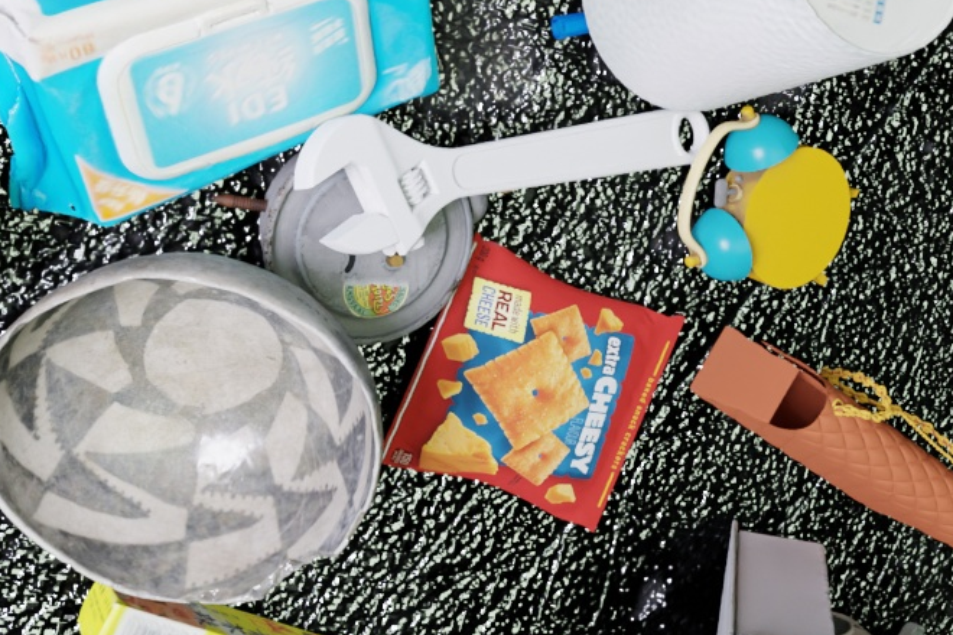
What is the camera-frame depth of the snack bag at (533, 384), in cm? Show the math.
Edge pixels: (493, 242), (404, 469)
Physical size parallel to the image plane ≈ 13.2 cm
Size in pixels = √((493 − 404)² + (469 − 242)²) = 244 px
Focal length ≈ 1320 px
Distance = focal length × physical size ÷ size in pixels = 1320 × 13.2 ÷ 244 = 71.4 cm
